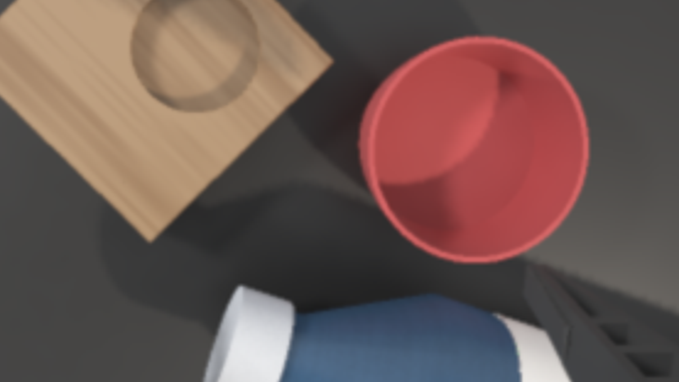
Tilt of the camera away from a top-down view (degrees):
13°
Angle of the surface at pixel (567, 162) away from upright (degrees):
5°
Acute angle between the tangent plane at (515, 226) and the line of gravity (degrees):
7°
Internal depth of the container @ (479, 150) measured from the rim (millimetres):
23 mm
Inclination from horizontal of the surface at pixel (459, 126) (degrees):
0°
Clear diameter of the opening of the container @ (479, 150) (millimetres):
54 mm
